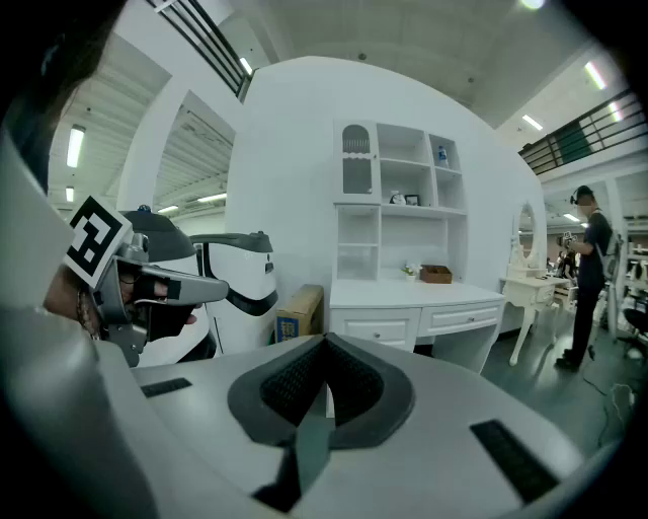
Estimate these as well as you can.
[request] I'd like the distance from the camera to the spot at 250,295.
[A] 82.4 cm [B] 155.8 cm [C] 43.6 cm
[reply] A
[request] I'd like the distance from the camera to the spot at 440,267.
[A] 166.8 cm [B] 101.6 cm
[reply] B
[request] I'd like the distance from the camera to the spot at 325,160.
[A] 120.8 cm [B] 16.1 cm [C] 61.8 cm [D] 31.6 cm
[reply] A
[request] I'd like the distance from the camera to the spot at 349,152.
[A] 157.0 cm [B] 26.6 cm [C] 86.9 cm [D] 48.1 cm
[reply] C
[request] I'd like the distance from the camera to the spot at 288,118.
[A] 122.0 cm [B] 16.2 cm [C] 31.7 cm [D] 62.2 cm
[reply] A
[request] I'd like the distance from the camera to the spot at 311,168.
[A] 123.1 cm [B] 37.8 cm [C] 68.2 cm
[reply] A
